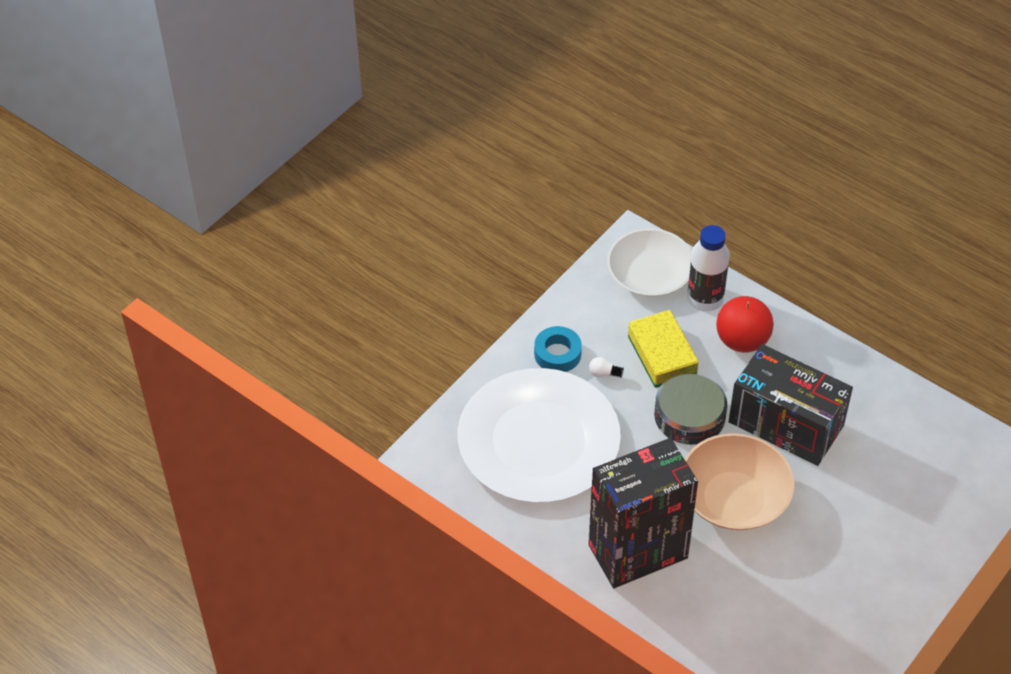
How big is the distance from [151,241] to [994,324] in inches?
62.26

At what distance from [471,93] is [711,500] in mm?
1825

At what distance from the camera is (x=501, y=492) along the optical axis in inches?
86.01

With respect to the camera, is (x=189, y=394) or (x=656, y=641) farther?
(x=656, y=641)

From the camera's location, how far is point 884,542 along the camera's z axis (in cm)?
215.7

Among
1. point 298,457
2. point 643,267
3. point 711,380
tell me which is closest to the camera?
point 298,457

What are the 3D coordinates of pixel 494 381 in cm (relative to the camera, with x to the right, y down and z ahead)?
(-1.3, 5.4, 228.2)

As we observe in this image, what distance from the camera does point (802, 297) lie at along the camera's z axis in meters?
3.519

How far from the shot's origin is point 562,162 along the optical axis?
373.3 centimetres

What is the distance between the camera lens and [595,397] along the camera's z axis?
7.442 feet

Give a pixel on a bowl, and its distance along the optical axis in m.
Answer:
[650, 261], 2.411 m

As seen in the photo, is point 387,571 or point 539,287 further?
point 539,287

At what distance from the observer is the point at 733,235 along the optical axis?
3.614 metres

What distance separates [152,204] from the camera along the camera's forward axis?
3672 mm

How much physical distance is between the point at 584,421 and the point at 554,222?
1416 millimetres

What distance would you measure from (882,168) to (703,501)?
169.7cm

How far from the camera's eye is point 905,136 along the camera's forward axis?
12.369 feet

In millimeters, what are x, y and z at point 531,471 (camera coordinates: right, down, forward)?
(30, 157, 2215)
